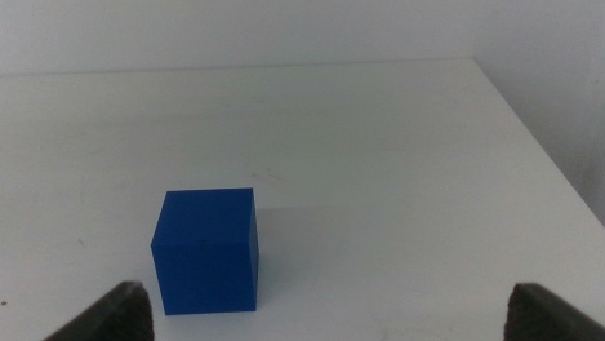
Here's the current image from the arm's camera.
Distance (pixel (484, 274), the blue cube at pixel (207, 251)): 6 inches.
Distance (pixel (577, 235), pixel (174, 317)): 10 inches.
Distance (pixel (428, 242), pixel (465, 12)): 13 inches.
Distance (pixel (588, 36), pixel (545, 67)): 2 inches.
